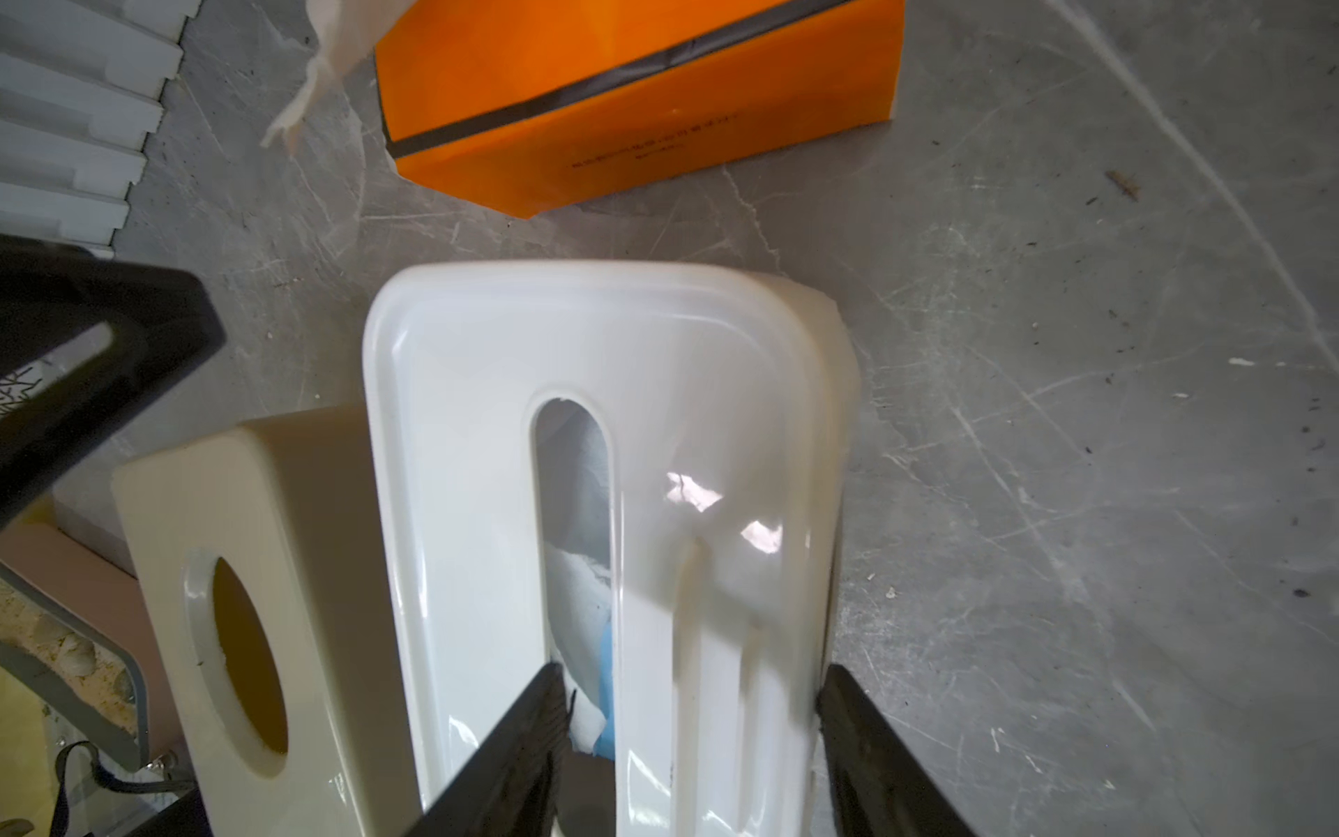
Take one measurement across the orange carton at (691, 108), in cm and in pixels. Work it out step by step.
True size ≈ 17.2 cm
Edge pixels: (382, 108), (891, 108)
Size in the image = 891 - 382 = 509 px
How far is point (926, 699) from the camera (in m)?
0.196
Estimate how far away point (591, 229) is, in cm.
21.8
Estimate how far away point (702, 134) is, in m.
0.165
